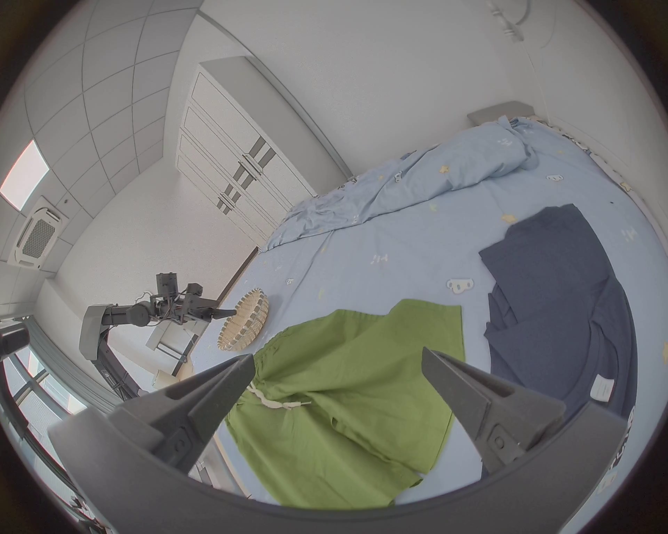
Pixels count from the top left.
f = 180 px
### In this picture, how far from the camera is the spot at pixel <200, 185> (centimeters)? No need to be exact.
approx. 186 centimeters

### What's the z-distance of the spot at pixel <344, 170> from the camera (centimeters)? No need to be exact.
approx. 165 centimeters

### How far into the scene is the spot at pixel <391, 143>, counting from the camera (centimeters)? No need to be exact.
approx. 128 centimeters

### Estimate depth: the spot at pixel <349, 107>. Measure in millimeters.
approx. 1158 millimeters

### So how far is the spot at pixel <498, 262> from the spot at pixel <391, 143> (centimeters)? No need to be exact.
approx. 145 centimeters

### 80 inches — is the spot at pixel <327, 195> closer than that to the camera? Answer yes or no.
yes

